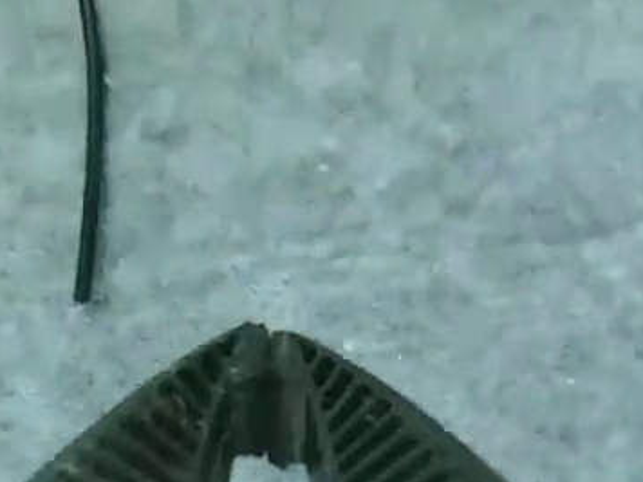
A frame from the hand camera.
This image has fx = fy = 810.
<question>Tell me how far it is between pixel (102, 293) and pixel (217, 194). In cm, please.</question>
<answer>The distance is about 3.3 cm.</answer>
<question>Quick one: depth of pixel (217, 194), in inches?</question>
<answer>I'd estimate 7.0 in.</answer>
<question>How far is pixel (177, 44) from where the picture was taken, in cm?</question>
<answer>18.0 cm, roughly.</answer>
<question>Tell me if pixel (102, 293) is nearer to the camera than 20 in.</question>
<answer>yes</answer>
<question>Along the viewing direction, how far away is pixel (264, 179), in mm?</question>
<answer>The camera is 177 mm from pixel (264, 179).</answer>
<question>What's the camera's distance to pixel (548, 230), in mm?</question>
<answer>That's 172 mm.</answer>
